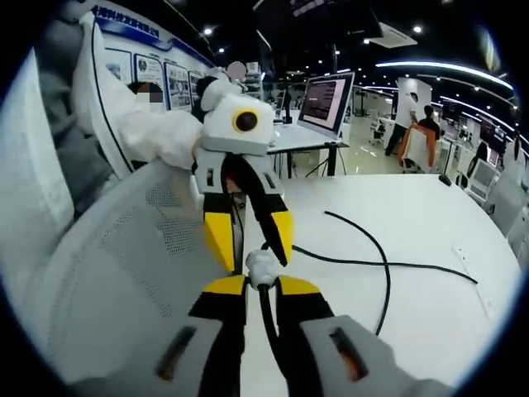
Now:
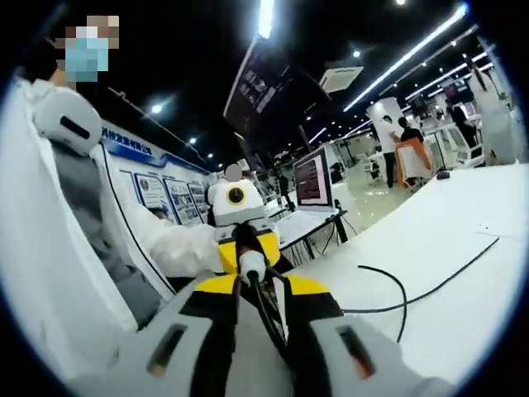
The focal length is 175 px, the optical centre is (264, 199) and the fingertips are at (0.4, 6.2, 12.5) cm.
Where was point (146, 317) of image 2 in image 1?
[83, 189]
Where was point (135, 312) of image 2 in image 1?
[72, 186]
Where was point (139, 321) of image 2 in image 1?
[74, 197]
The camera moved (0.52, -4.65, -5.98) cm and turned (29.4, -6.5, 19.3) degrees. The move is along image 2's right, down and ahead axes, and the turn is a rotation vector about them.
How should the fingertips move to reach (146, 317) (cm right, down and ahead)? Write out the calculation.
In image 1: (83, 189)
Lens distortion: too large to triangulate
Depth by eye ≈ 16.5 cm
Right of the camera ≈ -16.9 cm
Down from the camera ≈ 16.9 cm
From the fingertips = (right, down, depth) - fingertips = (-16.9, 16.9, 16.5) - (0.4, 6.2, 12.5) = (-17.3, 10.7, 4.0) cm
Would the fingertips close on that exact spot? no
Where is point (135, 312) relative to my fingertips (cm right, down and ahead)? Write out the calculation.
In image 1: (72, 186)
Lens distortion: too large to triangulate
Depth by eye ≈ 15.3 cm
Right of the camera ≈ -17.7 cm
Down from the camera ≈ 15.5 cm
From the fingertips = (right, down, depth) - fingertips = (-17.7, 15.5, 15.3) - (0.4, 6.2, 12.5) = (-18.1, 9.3, 2.8) cm
Would the fingertips close on that exact spot? no
